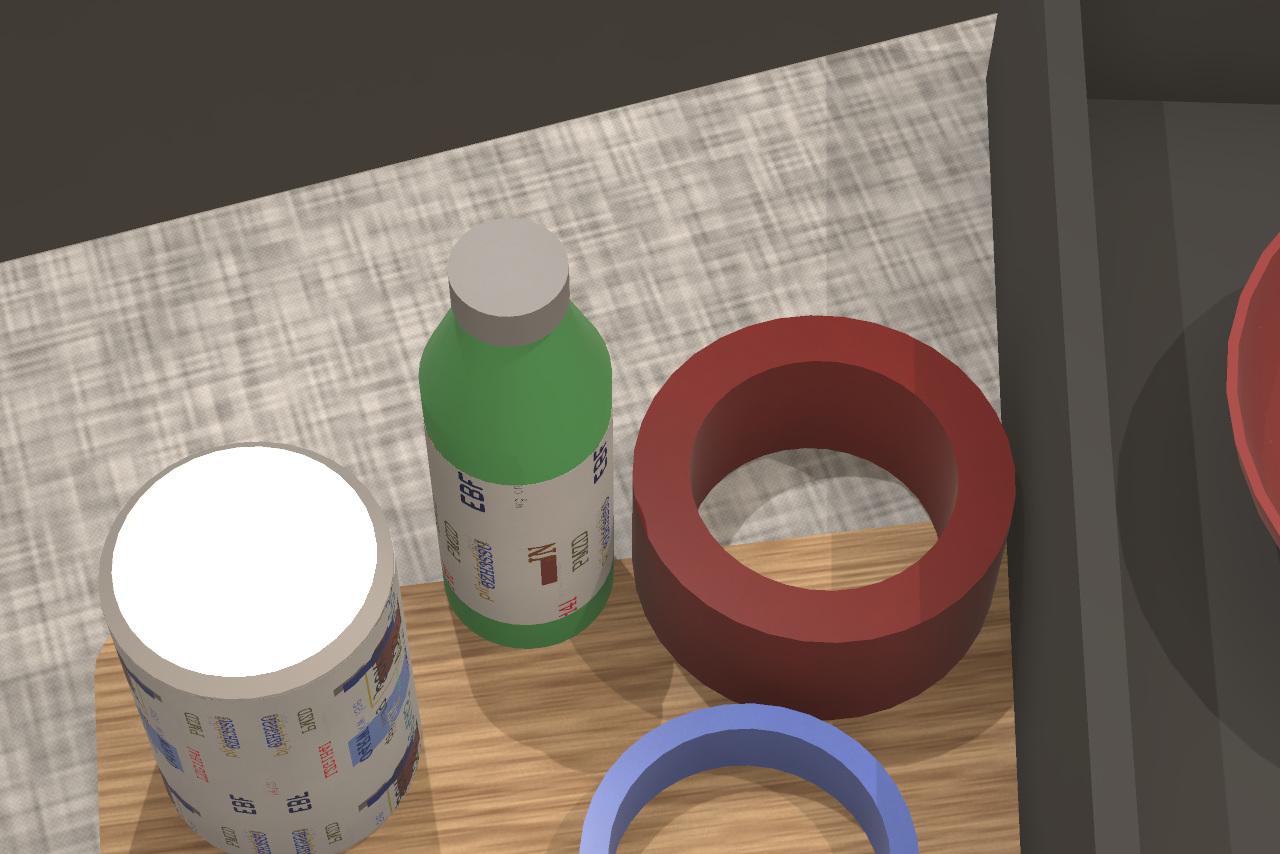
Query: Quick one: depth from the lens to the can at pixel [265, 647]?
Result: 639mm.
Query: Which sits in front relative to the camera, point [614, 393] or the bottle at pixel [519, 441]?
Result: The bottle at pixel [519, 441].
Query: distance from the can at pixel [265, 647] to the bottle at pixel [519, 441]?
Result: 84mm.
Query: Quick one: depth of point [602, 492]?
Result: 714mm.
